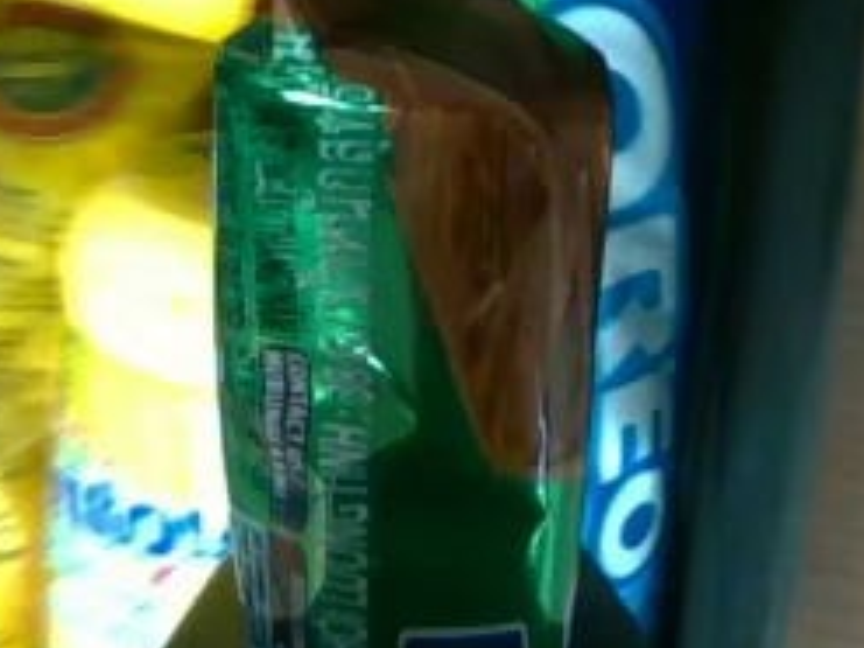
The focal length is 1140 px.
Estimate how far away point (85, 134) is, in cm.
16.6
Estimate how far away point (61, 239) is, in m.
0.160
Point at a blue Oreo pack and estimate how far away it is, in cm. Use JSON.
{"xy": [652, 264], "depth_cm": 16.3}
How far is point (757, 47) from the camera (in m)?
0.160
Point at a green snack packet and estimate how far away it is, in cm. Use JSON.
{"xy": [397, 369], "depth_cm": 6.4}
